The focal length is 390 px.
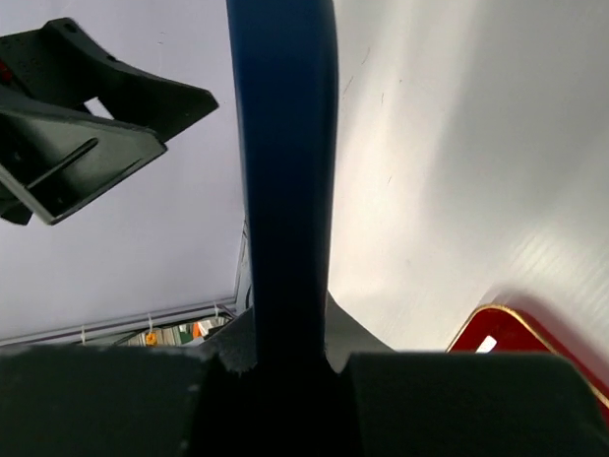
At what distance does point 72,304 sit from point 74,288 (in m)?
0.05

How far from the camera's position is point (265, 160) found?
5.9 cm

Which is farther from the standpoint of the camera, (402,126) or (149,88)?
(402,126)

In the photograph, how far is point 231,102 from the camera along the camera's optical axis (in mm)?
634

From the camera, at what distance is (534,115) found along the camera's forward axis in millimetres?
247

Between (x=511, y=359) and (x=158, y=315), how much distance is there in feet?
3.03

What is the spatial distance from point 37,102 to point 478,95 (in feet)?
0.92

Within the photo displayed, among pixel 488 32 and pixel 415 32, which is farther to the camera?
pixel 415 32

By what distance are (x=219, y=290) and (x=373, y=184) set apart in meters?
0.62

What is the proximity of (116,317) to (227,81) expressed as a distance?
22.32 inches

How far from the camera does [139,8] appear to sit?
0.50m

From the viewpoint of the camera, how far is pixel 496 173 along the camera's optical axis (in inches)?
10.87

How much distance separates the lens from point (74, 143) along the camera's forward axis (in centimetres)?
19.7

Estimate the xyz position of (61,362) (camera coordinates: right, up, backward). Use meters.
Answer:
(-0.021, -0.012, -0.033)

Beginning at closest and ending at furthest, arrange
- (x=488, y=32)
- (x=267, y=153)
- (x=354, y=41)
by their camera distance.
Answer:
(x=267, y=153)
(x=488, y=32)
(x=354, y=41)

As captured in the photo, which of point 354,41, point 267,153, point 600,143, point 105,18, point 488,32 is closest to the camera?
point 267,153

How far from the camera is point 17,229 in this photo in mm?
616

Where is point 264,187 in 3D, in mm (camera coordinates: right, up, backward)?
(-6, 6, -61)

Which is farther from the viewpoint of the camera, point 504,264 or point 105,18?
point 105,18

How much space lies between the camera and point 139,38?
517mm

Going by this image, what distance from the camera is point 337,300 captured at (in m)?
0.50

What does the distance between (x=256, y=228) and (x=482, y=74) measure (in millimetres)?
276

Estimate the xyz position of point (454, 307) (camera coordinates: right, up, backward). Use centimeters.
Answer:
(12.7, -6.7, -32.7)
